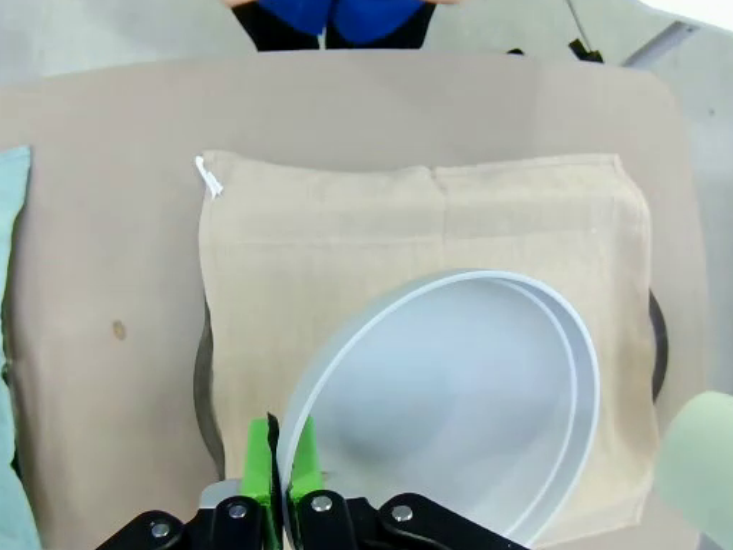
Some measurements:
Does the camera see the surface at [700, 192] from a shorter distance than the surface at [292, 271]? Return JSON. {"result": false}
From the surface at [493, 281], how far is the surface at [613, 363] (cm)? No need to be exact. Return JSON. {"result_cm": 36}
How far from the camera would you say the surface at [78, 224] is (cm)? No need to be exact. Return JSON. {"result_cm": 40}
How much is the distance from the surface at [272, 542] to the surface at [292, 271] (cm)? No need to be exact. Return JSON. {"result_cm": 30}
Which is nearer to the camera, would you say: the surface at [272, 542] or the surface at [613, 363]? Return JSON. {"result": "surface at [272, 542]"}
